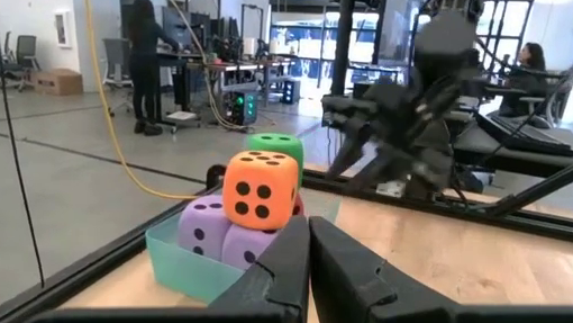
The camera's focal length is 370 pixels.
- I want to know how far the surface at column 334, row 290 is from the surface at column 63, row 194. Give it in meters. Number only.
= 2.95
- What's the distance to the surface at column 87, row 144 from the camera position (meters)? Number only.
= 3.66
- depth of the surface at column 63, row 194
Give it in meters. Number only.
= 2.54
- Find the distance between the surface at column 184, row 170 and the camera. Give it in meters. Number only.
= 3.17
